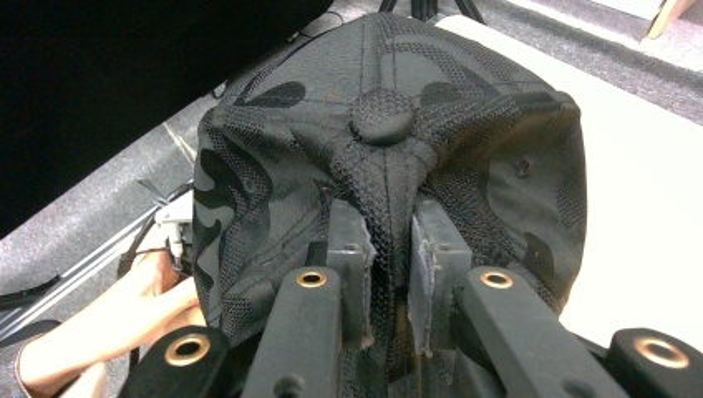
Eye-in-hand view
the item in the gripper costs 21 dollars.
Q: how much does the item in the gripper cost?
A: 21 dollars
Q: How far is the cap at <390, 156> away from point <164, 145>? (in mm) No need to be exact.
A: 1524
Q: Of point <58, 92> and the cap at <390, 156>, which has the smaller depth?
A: cap at <390, 156>
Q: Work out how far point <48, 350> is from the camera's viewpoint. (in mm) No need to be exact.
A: 304
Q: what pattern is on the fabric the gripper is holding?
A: dark camouflage
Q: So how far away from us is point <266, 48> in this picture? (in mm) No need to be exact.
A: 1462
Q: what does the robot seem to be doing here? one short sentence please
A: the gripper seems to be grasping a cap to pick it up or move it.
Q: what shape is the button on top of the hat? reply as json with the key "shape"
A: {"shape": "round"}
